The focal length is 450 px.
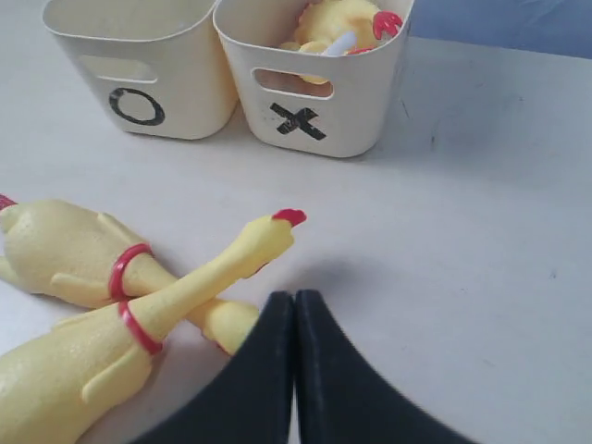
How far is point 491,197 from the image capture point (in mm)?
451

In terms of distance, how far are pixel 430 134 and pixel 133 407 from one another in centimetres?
39.3

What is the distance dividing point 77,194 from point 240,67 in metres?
0.236

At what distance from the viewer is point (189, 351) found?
0.388 meters

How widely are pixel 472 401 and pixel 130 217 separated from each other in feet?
1.175

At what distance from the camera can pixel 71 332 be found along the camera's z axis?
13.04 inches

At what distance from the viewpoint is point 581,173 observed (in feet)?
1.501

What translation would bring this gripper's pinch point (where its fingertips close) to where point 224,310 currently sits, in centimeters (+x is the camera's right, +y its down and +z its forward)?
(-5.4, 5.1, 23.6)

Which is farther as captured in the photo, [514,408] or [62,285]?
[62,285]

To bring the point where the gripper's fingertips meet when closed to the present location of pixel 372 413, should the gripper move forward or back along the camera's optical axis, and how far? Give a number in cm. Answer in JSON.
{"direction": "back", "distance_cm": 5.5}

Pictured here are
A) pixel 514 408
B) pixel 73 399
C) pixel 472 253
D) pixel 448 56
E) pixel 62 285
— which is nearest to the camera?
pixel 73 399

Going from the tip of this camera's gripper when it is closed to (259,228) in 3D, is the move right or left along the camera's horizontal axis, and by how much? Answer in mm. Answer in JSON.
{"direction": "left", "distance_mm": 27}

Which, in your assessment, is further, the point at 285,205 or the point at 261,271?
the point at 285,205

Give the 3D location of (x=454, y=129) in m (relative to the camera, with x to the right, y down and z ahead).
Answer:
(0.177, -0.082, 0.507)

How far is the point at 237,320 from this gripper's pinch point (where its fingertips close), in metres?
0.239

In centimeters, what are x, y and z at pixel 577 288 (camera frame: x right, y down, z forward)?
(23.9, 7.1, 38.9)

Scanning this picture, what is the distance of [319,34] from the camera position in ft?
1.744

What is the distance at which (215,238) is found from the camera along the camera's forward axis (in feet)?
1.488

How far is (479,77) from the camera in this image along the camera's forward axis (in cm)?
55.3

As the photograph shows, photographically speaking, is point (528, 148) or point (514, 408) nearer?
point (514, 408)

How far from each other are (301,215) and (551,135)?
0.298m

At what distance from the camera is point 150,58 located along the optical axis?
0.425 m

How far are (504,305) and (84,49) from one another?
445 millimetres

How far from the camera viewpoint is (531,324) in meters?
0.375

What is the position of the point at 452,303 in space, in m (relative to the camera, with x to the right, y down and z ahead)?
(0.135, 0.085, 0.391)

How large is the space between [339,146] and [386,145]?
0.063 metres

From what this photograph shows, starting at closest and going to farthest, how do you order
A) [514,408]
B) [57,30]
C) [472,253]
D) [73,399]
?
[73,399]
[514,408]
[472,253]
[57,30]
